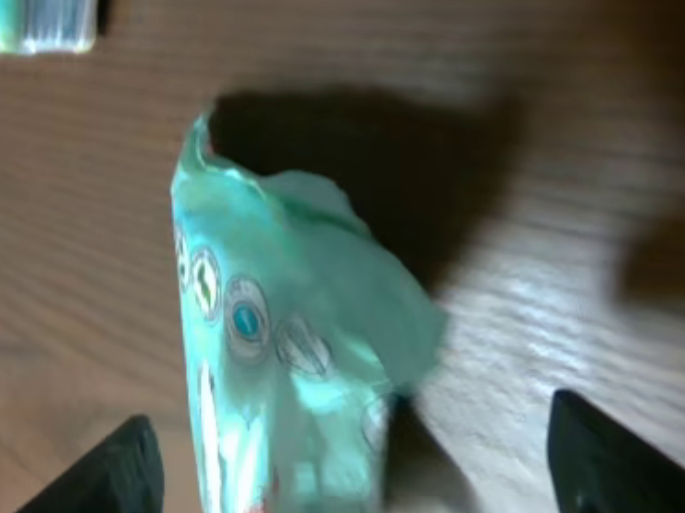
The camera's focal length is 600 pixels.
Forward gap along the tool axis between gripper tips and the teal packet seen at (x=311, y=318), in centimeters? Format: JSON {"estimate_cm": 1.5}
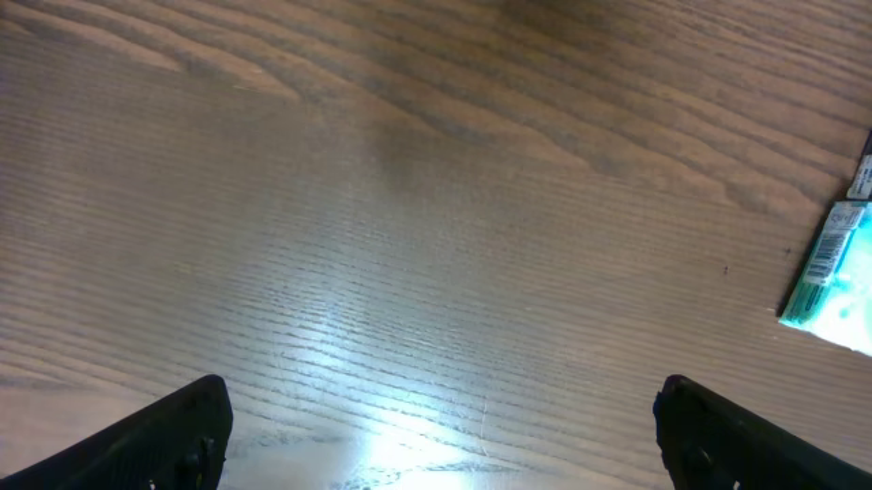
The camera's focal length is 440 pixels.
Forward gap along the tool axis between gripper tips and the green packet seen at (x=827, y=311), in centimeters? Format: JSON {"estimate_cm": 12.5}
